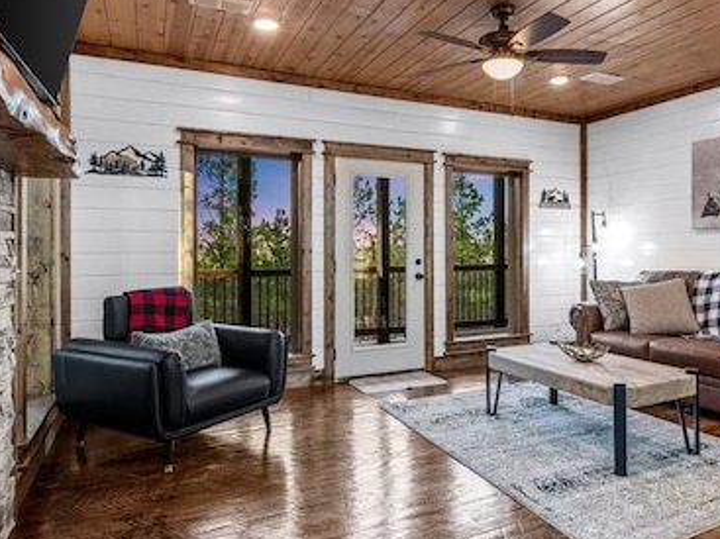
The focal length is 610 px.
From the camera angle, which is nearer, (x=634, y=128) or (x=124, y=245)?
(x=124, y=245)

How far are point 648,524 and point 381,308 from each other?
3.43 m

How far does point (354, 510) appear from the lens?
2.81 meters

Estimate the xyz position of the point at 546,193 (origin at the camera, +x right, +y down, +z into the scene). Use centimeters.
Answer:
(200, -82, 628)

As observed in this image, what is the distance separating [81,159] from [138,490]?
256cm

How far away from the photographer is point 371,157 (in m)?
5.51

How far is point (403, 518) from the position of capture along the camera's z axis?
2.71 m

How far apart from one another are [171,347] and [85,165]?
1.75 metres

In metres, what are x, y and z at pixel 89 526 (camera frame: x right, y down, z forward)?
(-1.13, 1.08, 2.79)

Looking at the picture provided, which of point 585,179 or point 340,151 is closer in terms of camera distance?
point 340,151

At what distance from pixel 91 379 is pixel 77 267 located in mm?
1461

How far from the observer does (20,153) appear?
224 cm

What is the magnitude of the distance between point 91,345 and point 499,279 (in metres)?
4.55

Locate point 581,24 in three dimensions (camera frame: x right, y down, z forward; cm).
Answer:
(147, -163, 385)

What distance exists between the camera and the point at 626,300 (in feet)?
16.0

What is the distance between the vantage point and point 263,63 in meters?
4.99

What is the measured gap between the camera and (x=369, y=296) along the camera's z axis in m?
5.64

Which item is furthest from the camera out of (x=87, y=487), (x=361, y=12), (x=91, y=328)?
(x=91, y=328)

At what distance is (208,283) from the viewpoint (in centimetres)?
557

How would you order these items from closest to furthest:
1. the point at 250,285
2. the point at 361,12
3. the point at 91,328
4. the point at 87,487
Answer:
the point at 87,487
the point at 361,12
the point at 91,328
the point at 250,285

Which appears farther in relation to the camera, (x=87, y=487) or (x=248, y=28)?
(x=248, y=28)

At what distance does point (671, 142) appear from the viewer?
539 cm

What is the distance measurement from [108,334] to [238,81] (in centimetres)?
226
